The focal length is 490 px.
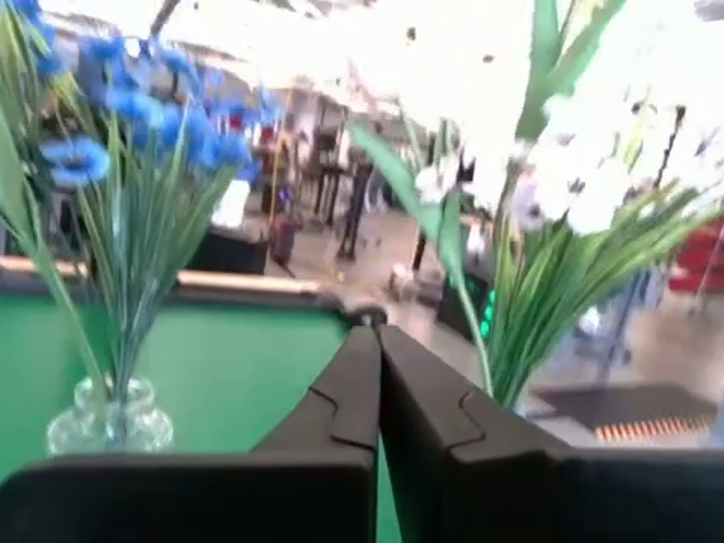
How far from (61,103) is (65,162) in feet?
0.10

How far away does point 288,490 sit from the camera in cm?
3.4

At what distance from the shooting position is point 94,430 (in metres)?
0.26

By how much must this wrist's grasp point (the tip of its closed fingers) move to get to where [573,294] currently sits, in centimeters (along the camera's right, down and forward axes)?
(11.2, -0.5, 16.1)

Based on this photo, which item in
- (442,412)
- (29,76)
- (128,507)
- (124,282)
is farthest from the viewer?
(124,282)

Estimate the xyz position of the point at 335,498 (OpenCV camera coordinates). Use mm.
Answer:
(-2, 16, 34)

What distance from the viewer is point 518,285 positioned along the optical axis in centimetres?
27.8

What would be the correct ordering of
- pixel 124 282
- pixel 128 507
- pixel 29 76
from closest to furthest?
1. pixel 128 507
2. pixel 29 76
3. pixel 124 282

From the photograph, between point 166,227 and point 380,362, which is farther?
point 166,227

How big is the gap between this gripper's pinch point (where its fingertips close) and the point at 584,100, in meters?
0.20

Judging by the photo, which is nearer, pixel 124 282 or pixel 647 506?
pixel 647 506

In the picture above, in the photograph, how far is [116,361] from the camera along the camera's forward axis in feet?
0.90

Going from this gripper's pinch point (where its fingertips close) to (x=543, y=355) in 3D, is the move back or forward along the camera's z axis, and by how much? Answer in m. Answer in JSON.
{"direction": "forward", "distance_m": 0.177}

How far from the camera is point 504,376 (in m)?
0.29

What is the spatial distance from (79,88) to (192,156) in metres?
0.07

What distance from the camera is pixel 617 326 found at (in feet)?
12.17

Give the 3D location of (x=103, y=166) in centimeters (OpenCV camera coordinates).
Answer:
(-13.9, -5.6, 25.0)

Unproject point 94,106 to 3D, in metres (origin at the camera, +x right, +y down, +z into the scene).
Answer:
(-0.138, -0.085, 0.239)

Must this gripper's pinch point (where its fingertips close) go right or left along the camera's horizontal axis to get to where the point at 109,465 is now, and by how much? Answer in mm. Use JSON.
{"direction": "left", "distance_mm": 18}

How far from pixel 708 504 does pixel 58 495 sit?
4.6 cm

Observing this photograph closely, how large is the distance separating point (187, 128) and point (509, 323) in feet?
0.70

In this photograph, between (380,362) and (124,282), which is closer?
(380,362)

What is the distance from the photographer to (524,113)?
269 mm

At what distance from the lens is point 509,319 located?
28.4 cm

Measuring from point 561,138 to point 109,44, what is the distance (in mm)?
228

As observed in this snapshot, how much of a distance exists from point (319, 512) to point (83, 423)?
27.4 cm

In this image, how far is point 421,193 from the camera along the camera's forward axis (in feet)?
0.94
